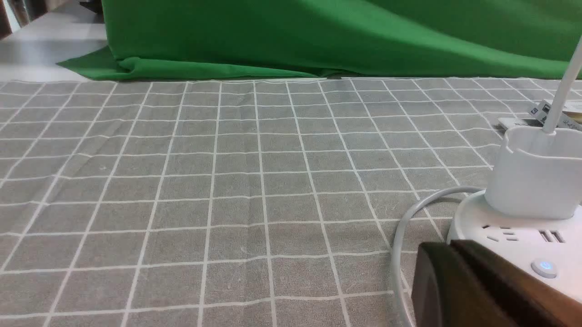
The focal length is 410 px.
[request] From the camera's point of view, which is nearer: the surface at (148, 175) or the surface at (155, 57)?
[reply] surface at (148, 175)
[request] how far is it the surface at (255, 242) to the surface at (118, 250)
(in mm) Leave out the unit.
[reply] 109
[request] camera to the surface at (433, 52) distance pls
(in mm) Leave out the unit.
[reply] 609
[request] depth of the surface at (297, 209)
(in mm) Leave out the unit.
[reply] 375
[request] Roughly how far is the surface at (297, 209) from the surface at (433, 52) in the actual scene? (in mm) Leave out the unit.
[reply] 375
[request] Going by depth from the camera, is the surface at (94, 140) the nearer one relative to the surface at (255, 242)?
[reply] no
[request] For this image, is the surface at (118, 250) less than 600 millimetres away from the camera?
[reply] yes
